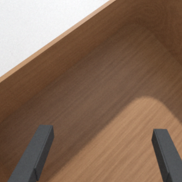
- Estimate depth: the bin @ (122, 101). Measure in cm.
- About 20.4 cm.
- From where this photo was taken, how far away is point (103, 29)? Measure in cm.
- About 17.8 cm.
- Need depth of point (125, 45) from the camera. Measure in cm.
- About 21.9 cm.
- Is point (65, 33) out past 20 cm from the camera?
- No.
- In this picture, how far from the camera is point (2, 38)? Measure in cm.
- About 20.6 cm.
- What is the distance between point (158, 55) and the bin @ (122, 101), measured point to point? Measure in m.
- About 0.074 m.
